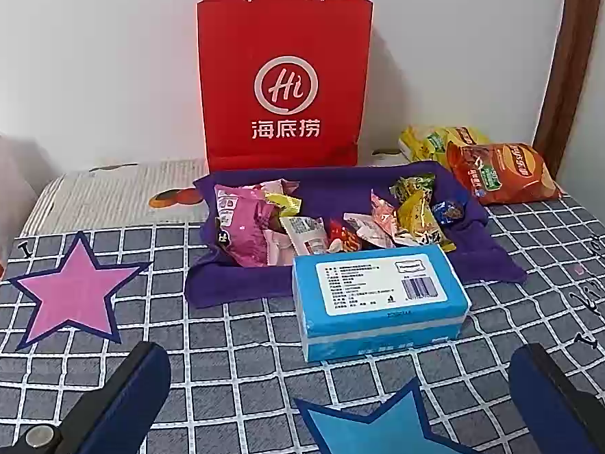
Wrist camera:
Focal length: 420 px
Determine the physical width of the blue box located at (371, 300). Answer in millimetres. Around 98 millimetres, I'd say.
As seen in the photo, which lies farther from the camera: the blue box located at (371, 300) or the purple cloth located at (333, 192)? The purple cloth sits farther back.
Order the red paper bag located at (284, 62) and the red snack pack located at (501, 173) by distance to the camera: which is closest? The red paper bag, I think.
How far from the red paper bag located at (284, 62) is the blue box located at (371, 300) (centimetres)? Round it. 33 centimetres or so.
